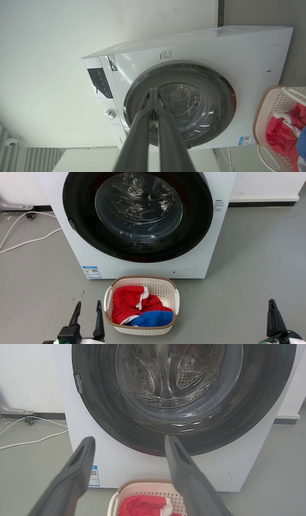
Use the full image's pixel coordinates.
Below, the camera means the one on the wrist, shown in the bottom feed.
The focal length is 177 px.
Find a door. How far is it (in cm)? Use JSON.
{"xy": [262, 376], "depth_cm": 39.1}
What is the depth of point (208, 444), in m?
0.479
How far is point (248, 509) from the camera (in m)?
0.632
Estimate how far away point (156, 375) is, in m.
0.492
